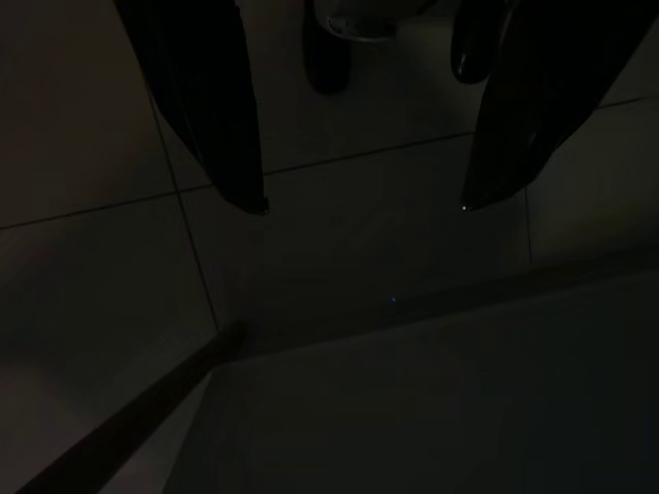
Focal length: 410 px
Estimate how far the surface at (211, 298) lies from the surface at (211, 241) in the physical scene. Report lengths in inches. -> 4.1 inches
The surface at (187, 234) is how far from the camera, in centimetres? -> 68.2 centimetres
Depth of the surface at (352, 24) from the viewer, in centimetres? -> 34.0 centimetres
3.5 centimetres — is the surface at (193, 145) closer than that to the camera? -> No
